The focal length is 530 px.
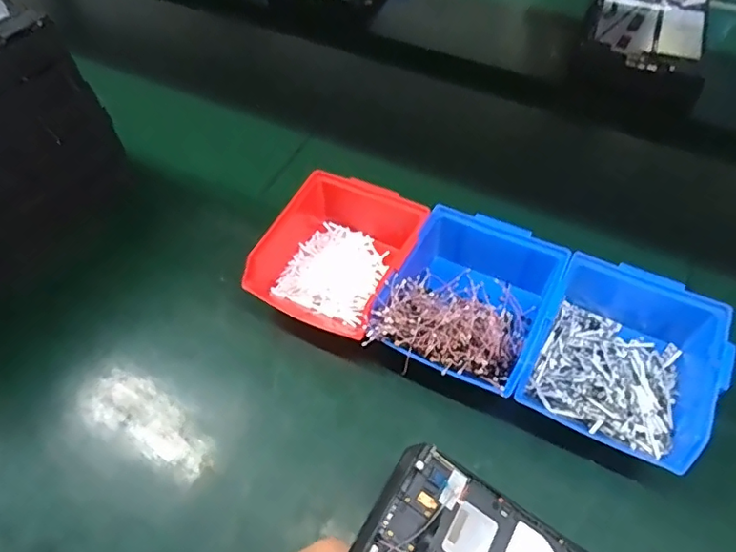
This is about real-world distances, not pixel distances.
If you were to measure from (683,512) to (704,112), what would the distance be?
0.51 m

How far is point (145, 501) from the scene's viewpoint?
0.39 meters

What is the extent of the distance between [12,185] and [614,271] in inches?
19.73

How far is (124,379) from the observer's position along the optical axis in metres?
0.44

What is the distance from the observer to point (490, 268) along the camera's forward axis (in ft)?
1.61

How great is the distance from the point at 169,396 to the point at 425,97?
485 mm

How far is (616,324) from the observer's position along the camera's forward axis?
0.47 meters

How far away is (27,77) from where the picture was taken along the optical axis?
16.56 inches

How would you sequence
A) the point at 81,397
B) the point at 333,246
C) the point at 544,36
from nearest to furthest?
the point at 81,397, the point at 333,246, the point at 544,36

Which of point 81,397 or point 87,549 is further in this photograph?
point 81,397

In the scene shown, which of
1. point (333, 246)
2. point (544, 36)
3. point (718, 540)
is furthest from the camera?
point (544, 36)

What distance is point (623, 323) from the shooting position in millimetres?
473

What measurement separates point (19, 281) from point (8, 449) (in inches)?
5.73

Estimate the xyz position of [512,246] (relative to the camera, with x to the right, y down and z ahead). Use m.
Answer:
(0.127, -0.025, 0.472)

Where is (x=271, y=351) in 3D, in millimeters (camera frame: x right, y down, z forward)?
(-85, 67, 463)

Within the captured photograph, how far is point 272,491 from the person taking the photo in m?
0.39

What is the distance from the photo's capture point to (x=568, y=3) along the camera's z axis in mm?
1096

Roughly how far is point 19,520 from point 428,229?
389 mm

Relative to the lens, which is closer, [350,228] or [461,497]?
[461,497]

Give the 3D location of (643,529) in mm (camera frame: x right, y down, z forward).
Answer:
(192, 178, 367)

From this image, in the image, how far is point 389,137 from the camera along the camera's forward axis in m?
0.74

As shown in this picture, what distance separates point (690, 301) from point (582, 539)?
19.7 centimetres

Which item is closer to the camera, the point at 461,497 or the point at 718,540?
the point at 461,497
